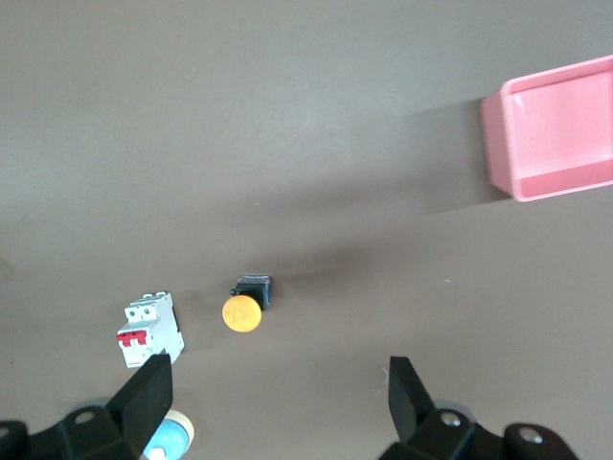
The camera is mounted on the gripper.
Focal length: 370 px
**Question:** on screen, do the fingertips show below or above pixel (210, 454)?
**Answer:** above

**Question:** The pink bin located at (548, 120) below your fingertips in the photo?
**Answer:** no

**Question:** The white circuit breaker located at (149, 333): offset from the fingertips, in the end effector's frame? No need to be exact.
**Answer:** 158 mm to the left, 76 mm down and 227 mm forward

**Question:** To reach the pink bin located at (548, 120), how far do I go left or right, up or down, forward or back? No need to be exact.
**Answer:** 265 mm to the right, 150 mm up and 239 mm forward

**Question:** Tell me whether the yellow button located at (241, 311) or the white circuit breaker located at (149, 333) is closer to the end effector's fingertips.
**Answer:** the yellow button

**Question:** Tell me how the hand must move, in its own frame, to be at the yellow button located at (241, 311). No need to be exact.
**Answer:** 54 mm to the left, 44 mm down and 202 mm forward

